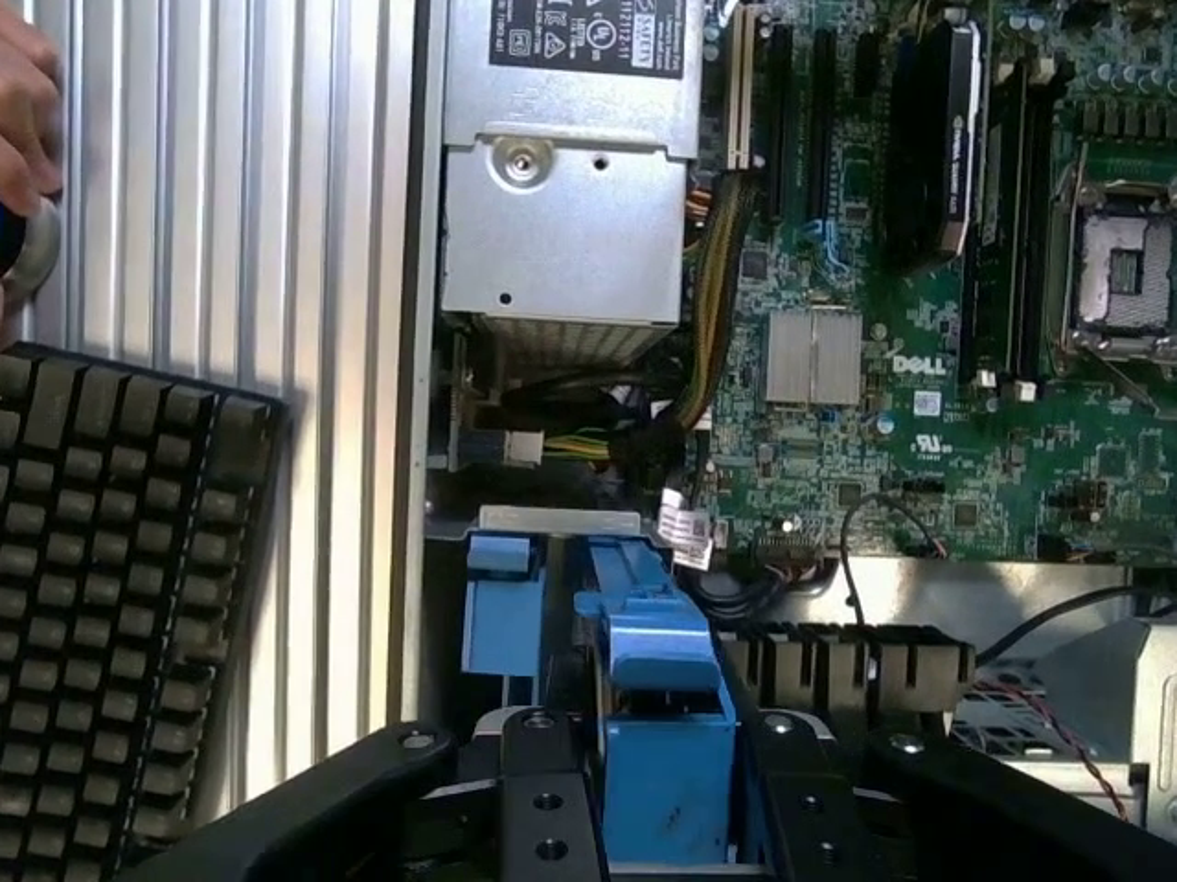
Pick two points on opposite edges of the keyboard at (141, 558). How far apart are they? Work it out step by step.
Physical span ≈ 21.5 cm
Endpoints: (141, 370), (141, 844)
Apparent span = 844 - 370 = 474 px
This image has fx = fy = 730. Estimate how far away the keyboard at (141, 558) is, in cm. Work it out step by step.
Depth = focal length × physical span / apparent span = 730 × 21.5 / 474 = 33.1 cm
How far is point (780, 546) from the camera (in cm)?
34.3
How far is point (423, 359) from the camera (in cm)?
18.3
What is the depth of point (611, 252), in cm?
19.0
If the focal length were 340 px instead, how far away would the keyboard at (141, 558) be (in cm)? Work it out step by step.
Depth = focal length × physical span / apparent span = 340 × 21.5 / 474 = 15.4 cm
